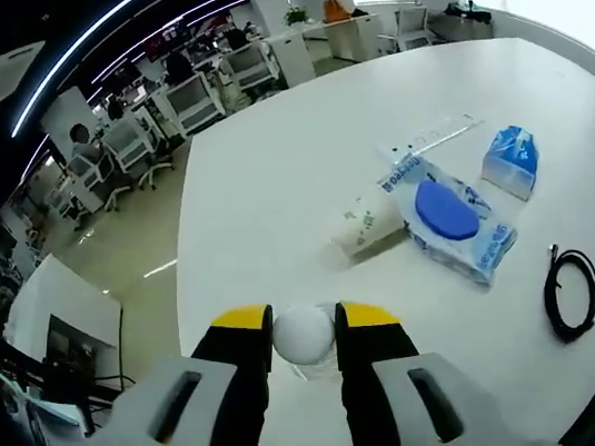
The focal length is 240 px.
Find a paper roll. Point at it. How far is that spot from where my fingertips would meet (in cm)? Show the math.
Where the fingertips would meet: at (305, 285), depth ≈ 12.4 cm
Paper roll: at (374, 218), depth ≈ 28.0 cm
Ahead = object depth − fingertip depth = 28.0 − 12.4 = 15.6 cm
Right of the fingertips ≈ 8.1 cm
Down from the fingertips ≈ -2.1 cm
Straight-line distance = √(ahead² + right² + down²) = √(15.6² + 8.1² + (-2.1)²) = 17.7 cm
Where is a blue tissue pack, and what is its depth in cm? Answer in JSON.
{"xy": [477, 245], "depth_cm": 24.8}
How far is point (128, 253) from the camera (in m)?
1.80
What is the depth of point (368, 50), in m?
2.85
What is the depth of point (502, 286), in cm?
20.8
